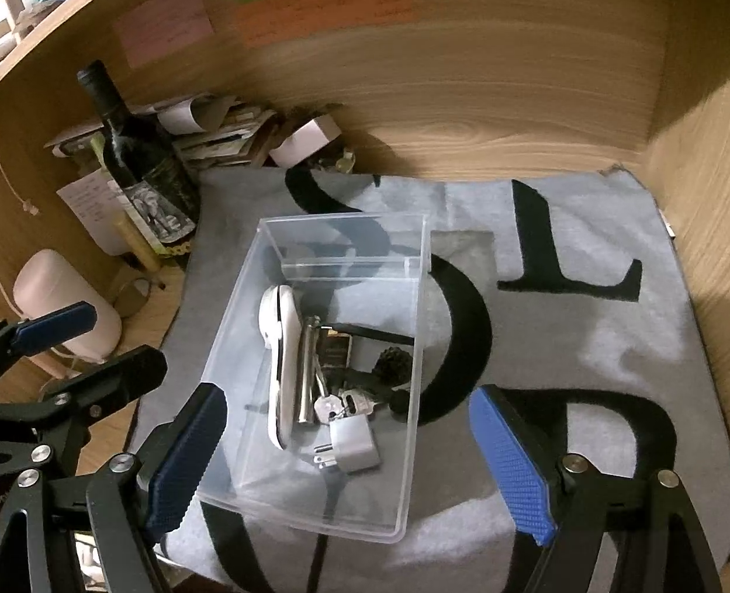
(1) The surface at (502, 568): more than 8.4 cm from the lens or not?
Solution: Yes.
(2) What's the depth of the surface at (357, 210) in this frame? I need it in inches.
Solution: The camera is separated from the surface at (357, 210) by 16.3 in.
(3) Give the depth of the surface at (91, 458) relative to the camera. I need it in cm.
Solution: The range from the camera to the surface at (91, 458) is 28.8 cm.
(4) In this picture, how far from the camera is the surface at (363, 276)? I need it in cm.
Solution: In this image, the depth of the surface at (363, 276) is roughly 36.9 cm.
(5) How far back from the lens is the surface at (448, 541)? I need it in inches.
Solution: The z-distance from the camera to the surface at (448, 541) is 8.3 in.
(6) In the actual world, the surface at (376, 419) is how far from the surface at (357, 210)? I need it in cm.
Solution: The real-world distance between the surface at (376, 419) and the surface at (357, 210) is approximately 24.2 cm.
